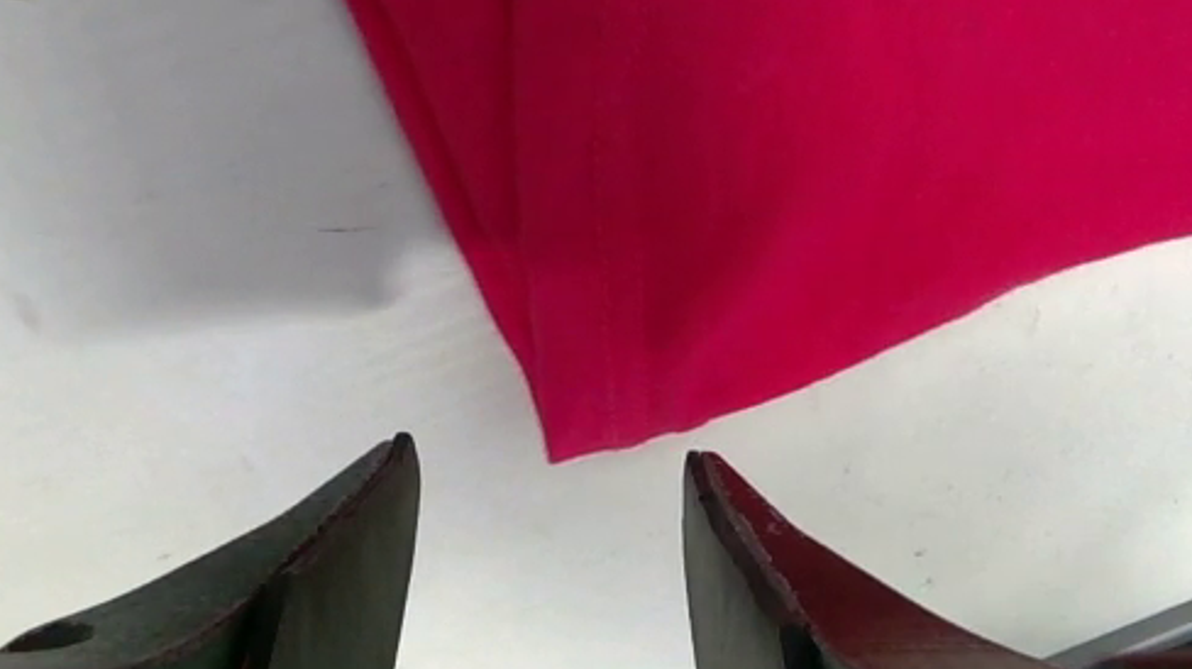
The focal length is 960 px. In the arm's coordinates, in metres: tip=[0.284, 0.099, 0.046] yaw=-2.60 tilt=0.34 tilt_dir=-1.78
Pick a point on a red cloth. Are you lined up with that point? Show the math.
Red cloth: at (777, 62)
Spot straight below the gripper: (510, 330)
Error right in the picture ≈ 0.046 m
Error up in the picture ≈ 0.048 m
Picture right, in the arm's axes = (cos(yaw), sin(yaw)) = (cos(-2.60), sin(-2.60)) = (-0.857, -0.516)
Picture up, in the arm's axes = (-sin(yaw), cos(yaw)) = (0.516, -0.857)
Move = error right · picture right + error up · picture up = 0.046 · (-0.857, -0.516) + 0.048 · (0.516, -0.857) = (-0.015, -0.065) m
New position = tip + move = (0.284, 0.099) + (-0.015, -0.065) = (0.269, 0.034) m
Length of the move = √((-0.015)² + (-0.065)²) = 0.067 m
Lined up (within 0.02 m)? 0.067 ≥ 0.02, so no
